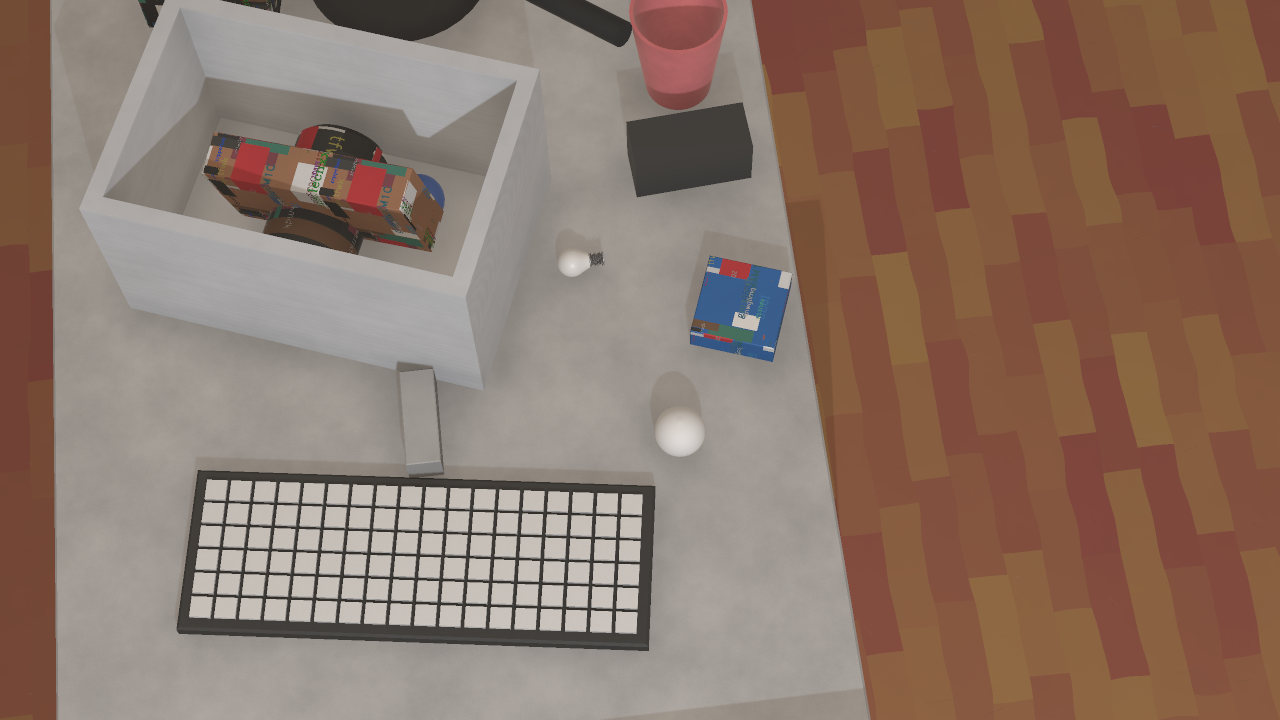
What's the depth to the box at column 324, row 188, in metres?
1.69 m
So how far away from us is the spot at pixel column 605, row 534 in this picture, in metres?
1.69 m
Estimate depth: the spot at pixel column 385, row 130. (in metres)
1.81 m
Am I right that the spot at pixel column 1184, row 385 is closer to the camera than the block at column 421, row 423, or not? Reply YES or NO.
NO
